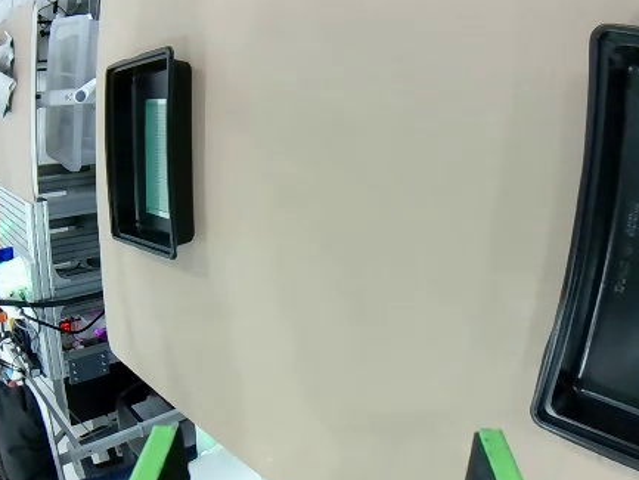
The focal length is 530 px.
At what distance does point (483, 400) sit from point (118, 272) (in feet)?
1.607

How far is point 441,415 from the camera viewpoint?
316mm

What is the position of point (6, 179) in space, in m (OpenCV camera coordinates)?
(-1.074, -0.231, 1.598)

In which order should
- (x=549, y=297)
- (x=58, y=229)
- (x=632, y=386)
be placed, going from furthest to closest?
(x=58, y=229), (x=549, y=297), (x=632, y=386)

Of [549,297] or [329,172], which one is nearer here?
[549,297]

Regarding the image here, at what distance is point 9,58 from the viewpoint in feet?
4.746

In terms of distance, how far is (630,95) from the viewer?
21.2 cm

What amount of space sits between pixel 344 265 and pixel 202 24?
253mm

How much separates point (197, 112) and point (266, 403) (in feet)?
0.872

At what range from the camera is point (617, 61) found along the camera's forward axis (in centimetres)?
20.0

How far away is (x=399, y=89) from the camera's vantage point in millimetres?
307

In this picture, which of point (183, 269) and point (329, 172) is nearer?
point (329, 172)

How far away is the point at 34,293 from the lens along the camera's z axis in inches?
58.61

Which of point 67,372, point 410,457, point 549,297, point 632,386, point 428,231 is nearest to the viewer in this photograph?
point 632,386

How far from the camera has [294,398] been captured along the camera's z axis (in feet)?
1.373

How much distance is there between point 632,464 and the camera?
198mm

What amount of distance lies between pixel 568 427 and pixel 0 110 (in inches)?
70.29

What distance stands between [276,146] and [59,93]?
1.322 meters

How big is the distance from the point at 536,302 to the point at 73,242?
2122mm

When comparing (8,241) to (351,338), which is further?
(8,241)

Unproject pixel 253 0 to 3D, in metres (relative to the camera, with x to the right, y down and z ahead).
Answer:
(-0.052, -0.190, 0.387)

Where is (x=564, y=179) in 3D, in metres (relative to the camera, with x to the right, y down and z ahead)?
(0.122, -0.032, 0.244)

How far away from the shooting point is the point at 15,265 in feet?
5.015
